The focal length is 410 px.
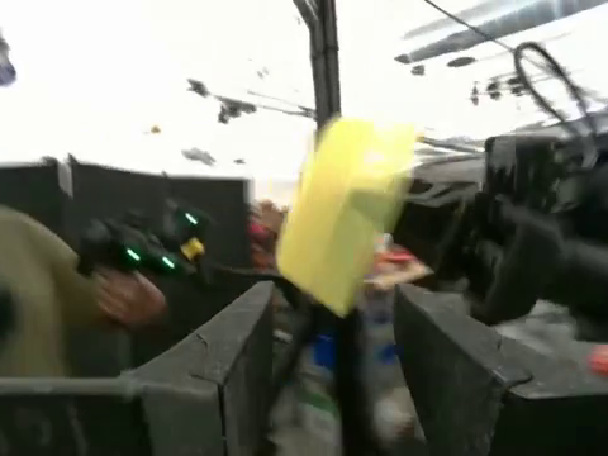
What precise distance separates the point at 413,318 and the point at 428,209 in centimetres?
19.9

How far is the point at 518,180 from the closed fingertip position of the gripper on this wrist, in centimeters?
21.8

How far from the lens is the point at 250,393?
83 millimetres

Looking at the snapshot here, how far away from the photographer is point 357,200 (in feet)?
0.67

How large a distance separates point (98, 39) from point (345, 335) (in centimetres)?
353.2

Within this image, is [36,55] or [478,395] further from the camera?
[36,55]

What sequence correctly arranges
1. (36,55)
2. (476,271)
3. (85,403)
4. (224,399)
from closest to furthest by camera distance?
(85,403) → (224,399) → (476,271) → (36,55)

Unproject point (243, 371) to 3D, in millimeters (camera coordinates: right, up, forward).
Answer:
(-11, -27, 78)

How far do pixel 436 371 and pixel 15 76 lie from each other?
403.1 centimetres

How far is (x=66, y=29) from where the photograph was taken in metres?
3.10

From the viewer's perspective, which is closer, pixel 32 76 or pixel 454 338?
pixel 454 338

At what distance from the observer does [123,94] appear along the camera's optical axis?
3.45 metres

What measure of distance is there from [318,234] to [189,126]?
3.73m

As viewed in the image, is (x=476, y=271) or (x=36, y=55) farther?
(x=36, y=55)

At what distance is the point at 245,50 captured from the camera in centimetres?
352.4

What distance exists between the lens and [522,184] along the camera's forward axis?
0.890 feet

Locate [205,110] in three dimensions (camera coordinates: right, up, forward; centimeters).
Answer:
(-88.5, 105.6, 368.1)

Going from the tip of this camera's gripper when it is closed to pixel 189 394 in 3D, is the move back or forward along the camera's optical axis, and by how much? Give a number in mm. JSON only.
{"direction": "back", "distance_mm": 56}

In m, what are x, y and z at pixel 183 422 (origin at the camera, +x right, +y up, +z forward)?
(-0.015, -0.024, 0.050)

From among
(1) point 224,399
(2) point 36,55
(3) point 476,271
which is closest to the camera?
(1) point 224,399

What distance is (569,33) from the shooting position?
3.28 m

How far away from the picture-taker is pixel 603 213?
29.2 cm

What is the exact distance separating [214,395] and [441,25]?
409.6cm

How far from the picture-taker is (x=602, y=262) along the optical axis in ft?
0.92

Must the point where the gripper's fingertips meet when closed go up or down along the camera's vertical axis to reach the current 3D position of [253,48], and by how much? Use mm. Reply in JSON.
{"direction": "up", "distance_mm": 1570}

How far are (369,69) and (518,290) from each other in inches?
149.36

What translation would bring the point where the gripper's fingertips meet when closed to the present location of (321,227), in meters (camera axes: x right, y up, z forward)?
(0.000, 0.019, 0.102)
